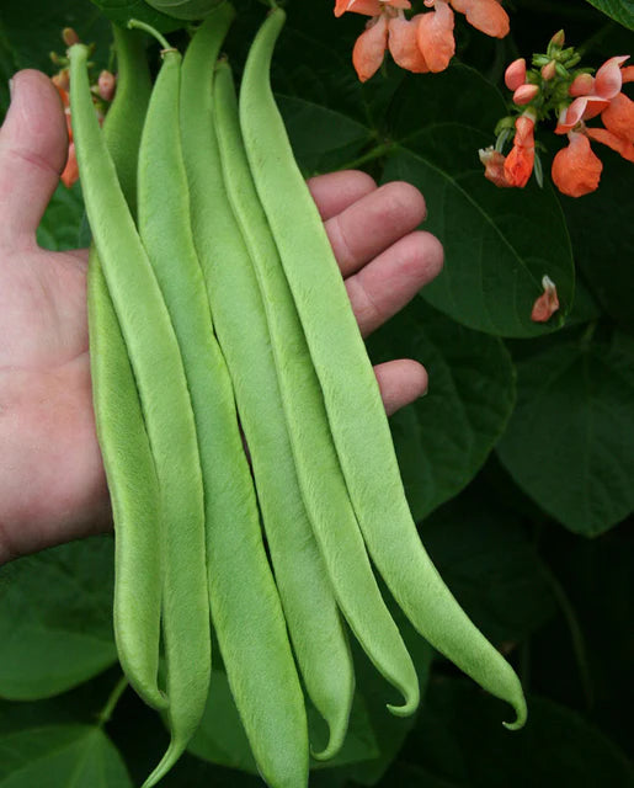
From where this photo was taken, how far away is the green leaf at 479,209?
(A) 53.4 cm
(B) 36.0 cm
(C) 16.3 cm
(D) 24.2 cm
A

